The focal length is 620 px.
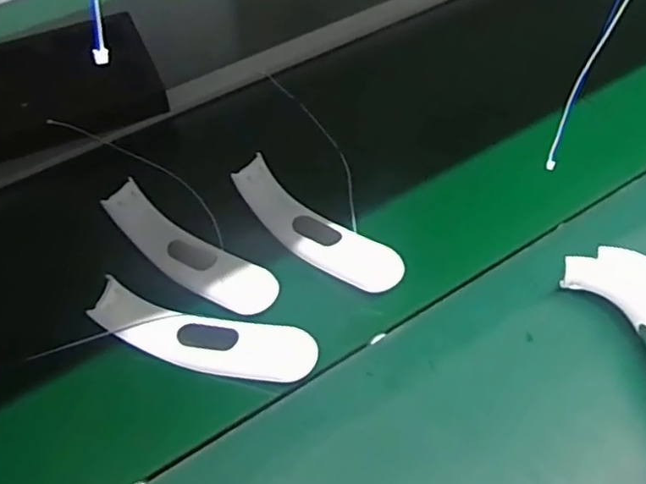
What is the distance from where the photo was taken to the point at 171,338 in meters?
0.561

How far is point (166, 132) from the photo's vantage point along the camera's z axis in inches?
30.35

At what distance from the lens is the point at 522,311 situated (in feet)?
1.906

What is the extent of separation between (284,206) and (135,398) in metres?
0.240

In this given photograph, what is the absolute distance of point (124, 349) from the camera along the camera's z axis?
583 millimetres

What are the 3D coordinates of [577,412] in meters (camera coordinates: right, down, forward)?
(0.212, 0.142, 0.521)

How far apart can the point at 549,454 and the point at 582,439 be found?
3.0 centimetres

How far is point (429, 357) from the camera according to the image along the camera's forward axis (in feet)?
1.827

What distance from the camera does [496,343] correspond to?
564 millimetres

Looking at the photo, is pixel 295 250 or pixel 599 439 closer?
pixel 599 439

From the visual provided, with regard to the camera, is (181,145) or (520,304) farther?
(181,145)

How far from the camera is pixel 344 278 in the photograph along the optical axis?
59.1 centimetres

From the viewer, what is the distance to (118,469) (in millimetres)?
587

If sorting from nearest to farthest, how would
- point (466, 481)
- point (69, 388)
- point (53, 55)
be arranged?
point (466, 481) < point (69, 388) < point (53, 55)

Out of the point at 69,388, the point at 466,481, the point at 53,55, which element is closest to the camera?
the point at 466,481

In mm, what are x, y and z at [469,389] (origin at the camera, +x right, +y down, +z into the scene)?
(126, 128, 538)

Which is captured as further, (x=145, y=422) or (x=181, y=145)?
(x=181, y=145)

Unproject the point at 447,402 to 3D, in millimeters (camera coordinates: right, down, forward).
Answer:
(106, 137, 533)

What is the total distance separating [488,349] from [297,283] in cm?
18.6

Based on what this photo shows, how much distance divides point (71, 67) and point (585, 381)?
2.285 ft

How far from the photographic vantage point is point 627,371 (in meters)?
0.542

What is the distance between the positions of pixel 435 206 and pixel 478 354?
0.165 meters

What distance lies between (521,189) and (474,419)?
26.8 centimetres
